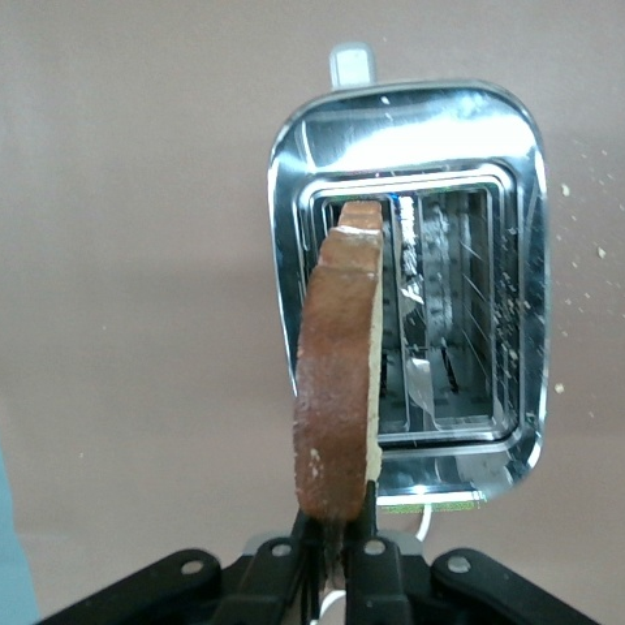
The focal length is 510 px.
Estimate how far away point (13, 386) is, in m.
0.503
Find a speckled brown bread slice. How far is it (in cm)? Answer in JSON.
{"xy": [339, 378], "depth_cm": 11.8}
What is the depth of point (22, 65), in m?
0.423
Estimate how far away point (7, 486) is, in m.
0.535
